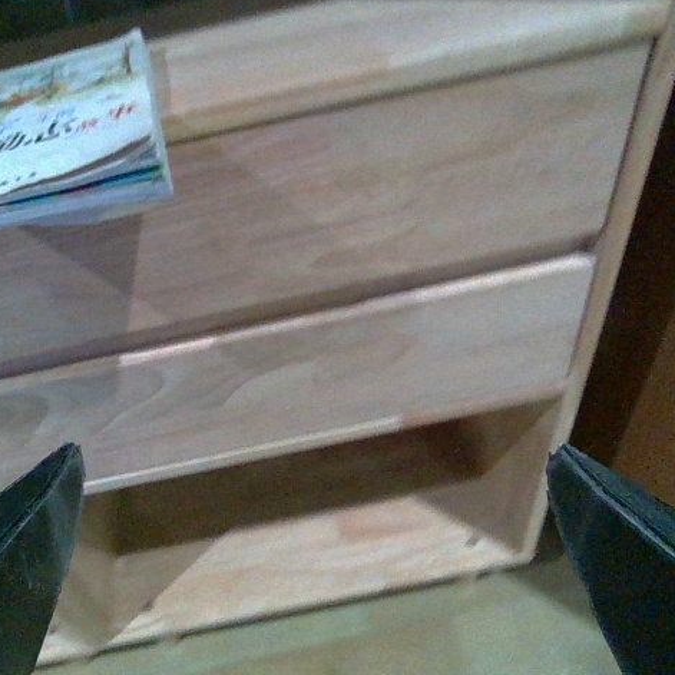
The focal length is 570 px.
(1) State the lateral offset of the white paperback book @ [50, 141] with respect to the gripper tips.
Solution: 12.4 cm left.
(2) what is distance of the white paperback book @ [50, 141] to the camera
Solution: 30.5 cm.
